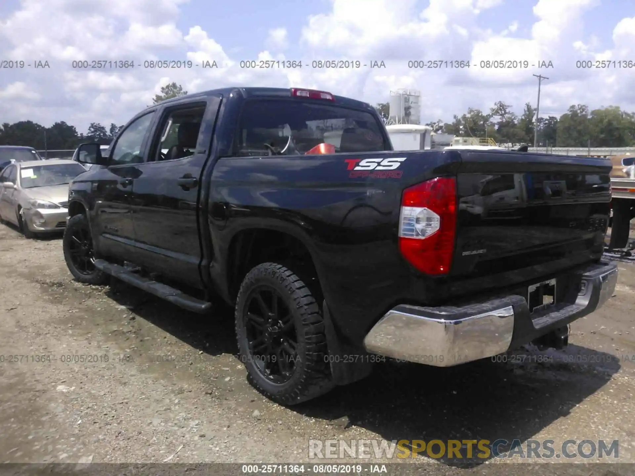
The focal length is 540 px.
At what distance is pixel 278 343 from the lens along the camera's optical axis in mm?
3387

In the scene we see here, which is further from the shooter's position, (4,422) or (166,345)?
(166,345)

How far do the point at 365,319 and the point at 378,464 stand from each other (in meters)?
0.78

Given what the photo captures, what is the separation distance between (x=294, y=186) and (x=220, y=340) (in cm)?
208

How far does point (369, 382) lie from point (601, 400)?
1522mm

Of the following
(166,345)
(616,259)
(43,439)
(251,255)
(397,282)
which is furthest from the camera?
(616,259)

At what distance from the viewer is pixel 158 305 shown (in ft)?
18.4

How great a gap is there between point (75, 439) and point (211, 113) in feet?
7.70

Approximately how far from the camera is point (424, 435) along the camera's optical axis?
3084mm

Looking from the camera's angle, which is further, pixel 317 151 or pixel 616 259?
pixel 616 259

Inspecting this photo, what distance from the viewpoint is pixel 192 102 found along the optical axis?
4.26 meters

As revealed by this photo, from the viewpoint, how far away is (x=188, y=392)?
3.64 meters

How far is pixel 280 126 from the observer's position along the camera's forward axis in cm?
414

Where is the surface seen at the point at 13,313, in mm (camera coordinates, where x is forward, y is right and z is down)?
(5418, -3083, 765)

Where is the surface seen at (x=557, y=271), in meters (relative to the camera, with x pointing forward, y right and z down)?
(3.26, 1.46, 0.21)

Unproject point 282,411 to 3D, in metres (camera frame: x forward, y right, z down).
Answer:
(3.36, -0.22, 1.09)

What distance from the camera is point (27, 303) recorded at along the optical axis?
5.74m

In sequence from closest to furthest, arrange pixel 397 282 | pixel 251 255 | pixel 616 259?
pixel 397 282 → pixel 251 255 → pixel 616 259

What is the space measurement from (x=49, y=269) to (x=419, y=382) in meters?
5.67

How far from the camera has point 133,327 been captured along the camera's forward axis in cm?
496

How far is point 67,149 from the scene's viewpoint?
3194 centimetres

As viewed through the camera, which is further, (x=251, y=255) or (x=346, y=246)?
(x=251, y=255)

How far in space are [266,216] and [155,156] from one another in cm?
188
